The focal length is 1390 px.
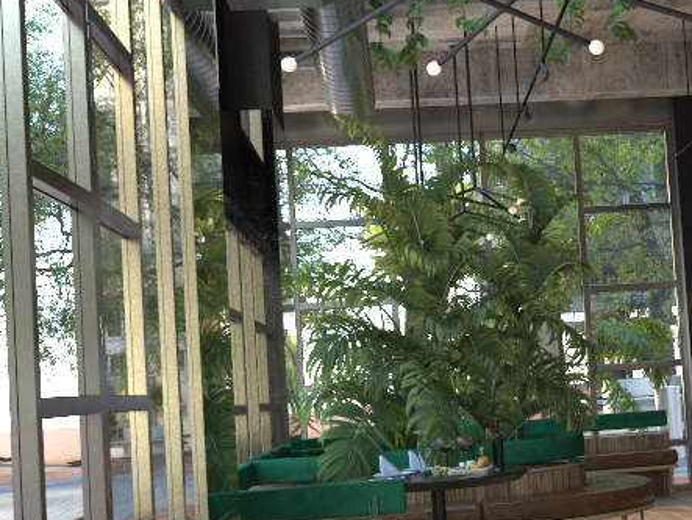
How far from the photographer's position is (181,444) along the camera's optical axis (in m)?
5.81

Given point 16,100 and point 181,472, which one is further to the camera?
point 181,472

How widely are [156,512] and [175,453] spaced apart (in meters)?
0.25

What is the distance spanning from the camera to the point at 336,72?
32.6 ft

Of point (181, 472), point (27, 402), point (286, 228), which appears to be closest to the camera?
point (27, 402)

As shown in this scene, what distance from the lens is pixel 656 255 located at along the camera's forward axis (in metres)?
14.0

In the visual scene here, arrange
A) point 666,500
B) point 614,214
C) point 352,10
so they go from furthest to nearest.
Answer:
point 614,214 > point 666,500 > point 352,10

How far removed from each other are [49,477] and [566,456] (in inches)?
209

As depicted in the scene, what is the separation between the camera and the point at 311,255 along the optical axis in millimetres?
14152

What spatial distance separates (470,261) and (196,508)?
16.0 ft

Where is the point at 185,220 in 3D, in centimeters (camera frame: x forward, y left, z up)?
(589, 64, 16)

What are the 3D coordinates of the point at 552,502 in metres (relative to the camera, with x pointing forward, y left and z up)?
(9.11, -1.36, -1.61)

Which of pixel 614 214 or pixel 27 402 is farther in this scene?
pixel 614 214

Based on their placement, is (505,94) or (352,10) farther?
(505,94)

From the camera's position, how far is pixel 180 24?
19.6 feet

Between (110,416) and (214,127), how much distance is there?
159 centimetres

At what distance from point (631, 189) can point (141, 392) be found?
9127mm

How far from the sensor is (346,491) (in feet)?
22.3

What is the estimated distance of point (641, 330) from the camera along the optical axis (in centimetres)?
1394

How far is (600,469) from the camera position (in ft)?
43.3

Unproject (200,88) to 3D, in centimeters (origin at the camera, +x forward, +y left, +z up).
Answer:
(636, 63, 76)

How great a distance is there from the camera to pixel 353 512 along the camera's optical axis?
22.2 feet

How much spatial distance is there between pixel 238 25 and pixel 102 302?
14.9 ft
